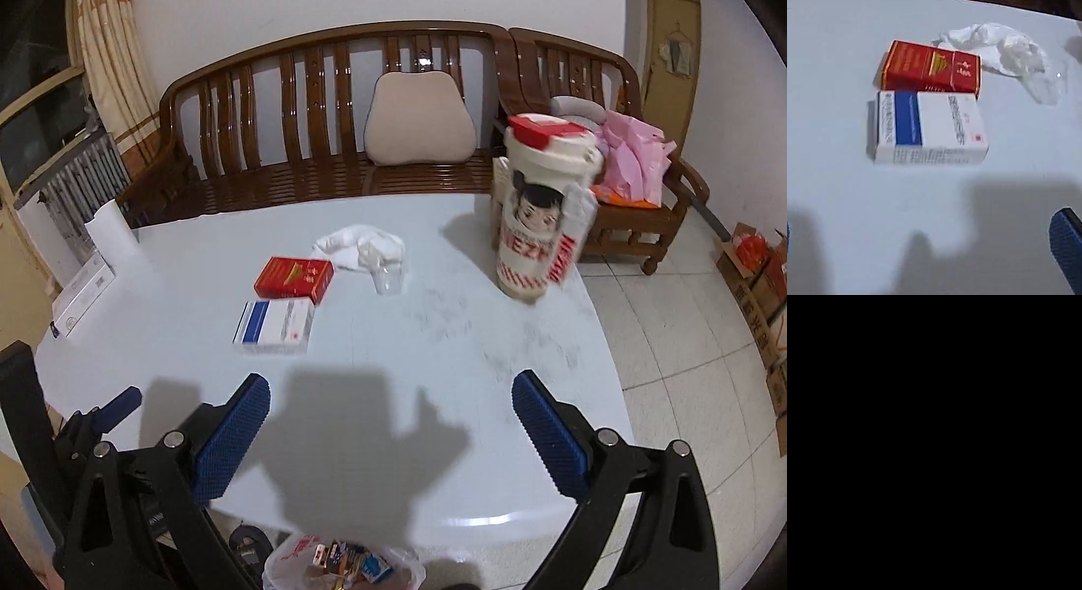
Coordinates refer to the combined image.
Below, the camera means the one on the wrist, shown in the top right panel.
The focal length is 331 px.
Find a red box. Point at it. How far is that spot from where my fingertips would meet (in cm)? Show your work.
Where the fingertips would meet: pixel (917, 205), depth ≈ 13.1 cm
Red box: pixel (931, 74), depth ≈ 29.5 cm
Forward = object depth − fingertip depth = 29.5 − 13.1 = 16.4 cm
Right of the fingertips ≈ 1.2 cm
Down from the fingertips ≈ -7.5 cm
Distance = √(forward² + right² + down²) = √(16.4² + 1.2² + (-7.5)²) = 18.1 cm
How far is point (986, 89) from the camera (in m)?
0.323
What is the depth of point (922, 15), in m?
0.417
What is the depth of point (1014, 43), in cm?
33.8
